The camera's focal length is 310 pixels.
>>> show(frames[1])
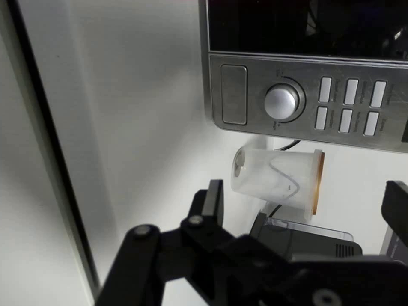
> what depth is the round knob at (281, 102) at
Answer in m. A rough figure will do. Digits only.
0.27
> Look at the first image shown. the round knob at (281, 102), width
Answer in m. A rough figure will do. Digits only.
0.03
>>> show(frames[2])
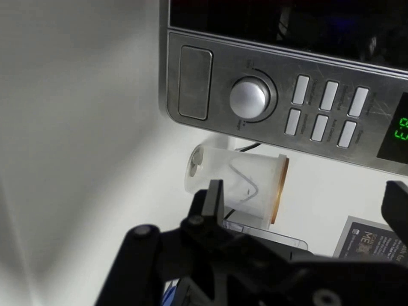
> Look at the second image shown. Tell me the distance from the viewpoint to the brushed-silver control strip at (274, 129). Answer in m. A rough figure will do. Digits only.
0.25
